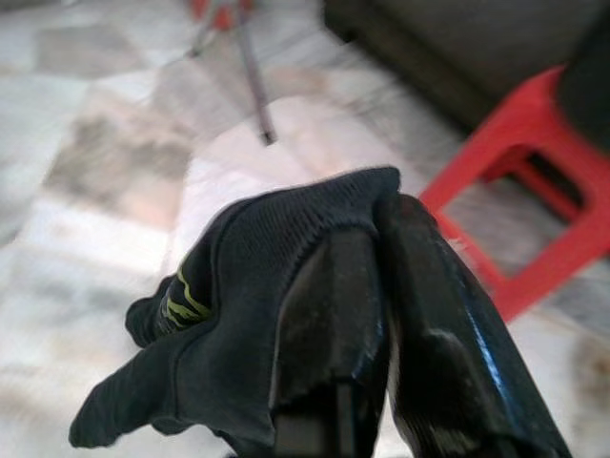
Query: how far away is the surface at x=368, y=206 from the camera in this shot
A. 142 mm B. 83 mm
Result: B
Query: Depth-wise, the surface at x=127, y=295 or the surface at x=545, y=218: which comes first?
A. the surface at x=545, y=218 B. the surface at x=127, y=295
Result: B
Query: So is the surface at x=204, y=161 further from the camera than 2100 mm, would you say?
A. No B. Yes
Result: A
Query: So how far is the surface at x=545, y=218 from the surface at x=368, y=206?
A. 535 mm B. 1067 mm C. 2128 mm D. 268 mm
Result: B
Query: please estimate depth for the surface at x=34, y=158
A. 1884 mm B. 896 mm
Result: B
